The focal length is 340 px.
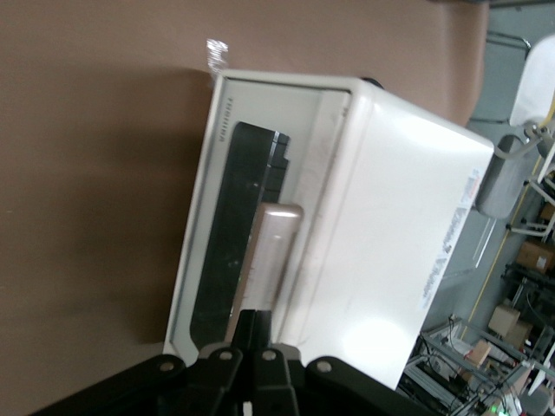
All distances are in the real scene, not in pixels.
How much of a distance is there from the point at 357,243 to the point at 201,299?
6.67 inches

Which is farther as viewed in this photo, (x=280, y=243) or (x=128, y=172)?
(x=128, y=172)

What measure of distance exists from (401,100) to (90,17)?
0.815ft

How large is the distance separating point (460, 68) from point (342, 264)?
0.54m

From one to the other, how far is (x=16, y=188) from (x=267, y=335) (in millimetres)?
268

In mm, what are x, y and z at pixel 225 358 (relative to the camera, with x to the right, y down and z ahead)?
(-18, 48, 106)

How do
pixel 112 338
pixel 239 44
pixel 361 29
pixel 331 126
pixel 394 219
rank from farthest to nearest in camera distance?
1. pixel 361 29
2. pixel 112 338
3. pixel 239 44
4. pixel 394 219
5. pixel 331 126

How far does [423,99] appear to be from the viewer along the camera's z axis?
567 millimetres

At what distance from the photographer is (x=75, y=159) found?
29.1cm

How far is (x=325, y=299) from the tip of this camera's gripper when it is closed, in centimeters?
8.3

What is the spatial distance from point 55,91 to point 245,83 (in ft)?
0.50

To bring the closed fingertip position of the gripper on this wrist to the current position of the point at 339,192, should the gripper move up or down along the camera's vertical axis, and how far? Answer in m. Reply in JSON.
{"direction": "up", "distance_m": 0.063}

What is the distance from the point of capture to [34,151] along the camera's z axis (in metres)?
0.27

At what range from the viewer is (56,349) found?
0.34 metres

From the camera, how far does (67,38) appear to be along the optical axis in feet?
0.85

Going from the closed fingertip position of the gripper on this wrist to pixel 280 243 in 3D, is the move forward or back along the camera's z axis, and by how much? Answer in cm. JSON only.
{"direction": "forward", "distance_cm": 5.2}

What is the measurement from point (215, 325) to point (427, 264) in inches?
7.95

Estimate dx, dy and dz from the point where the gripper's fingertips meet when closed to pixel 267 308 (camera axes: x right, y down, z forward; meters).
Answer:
(0.001, 0.012, 0.063)

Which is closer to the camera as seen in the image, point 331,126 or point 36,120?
point 331,126

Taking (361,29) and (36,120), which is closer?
(36,120)

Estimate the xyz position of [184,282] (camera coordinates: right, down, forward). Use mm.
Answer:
(-103, 79, 353)

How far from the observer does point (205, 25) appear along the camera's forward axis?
31.9cm

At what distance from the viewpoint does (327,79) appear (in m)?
0.20

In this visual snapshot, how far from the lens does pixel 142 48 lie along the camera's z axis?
293 mm

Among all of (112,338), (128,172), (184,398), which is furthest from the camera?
(112,338)

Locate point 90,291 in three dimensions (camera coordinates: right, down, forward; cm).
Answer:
(-19.5, 8.5, 33.9)

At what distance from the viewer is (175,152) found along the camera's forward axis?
1.126 ft
